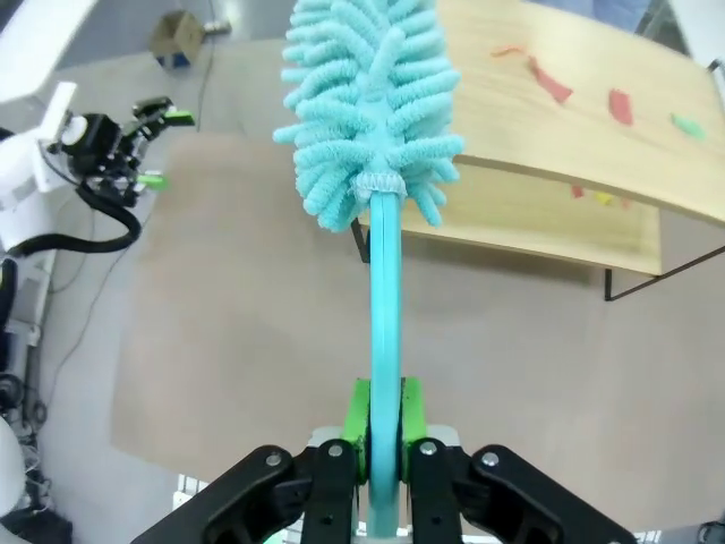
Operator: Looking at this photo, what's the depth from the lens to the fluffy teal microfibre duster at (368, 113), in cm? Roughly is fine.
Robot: 12
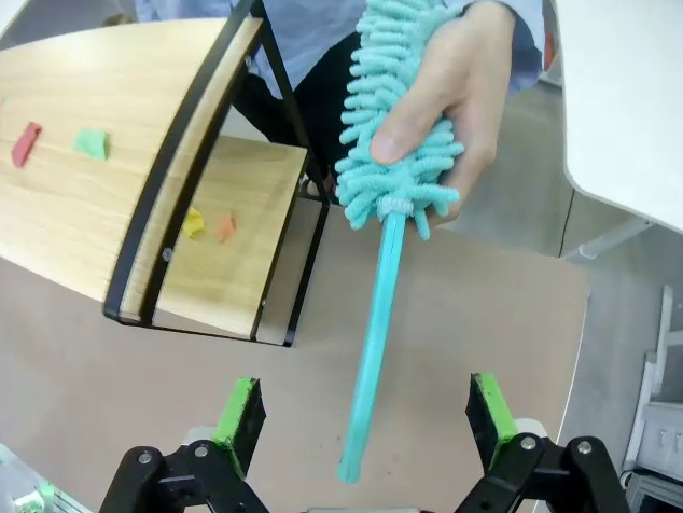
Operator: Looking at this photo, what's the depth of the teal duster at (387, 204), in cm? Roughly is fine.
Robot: 19
